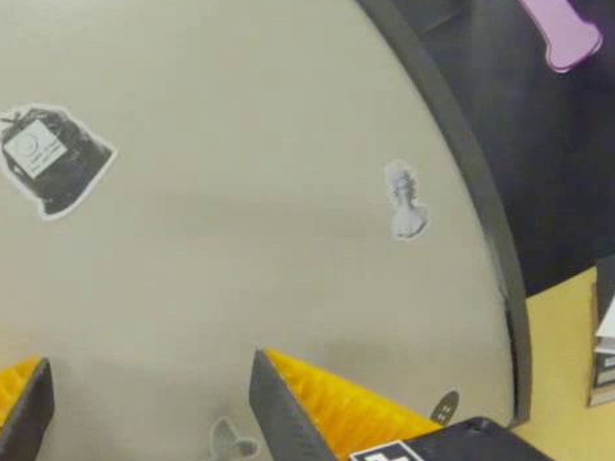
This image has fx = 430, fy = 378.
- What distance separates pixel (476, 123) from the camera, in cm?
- 71.3 cm
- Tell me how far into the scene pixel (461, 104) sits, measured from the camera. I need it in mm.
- 709 mm
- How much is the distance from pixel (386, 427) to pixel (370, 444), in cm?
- 0.9 cm
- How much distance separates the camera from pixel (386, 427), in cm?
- 10.6 cm
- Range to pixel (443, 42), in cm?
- 68.2 cm
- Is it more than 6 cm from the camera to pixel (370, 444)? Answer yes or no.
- Yes
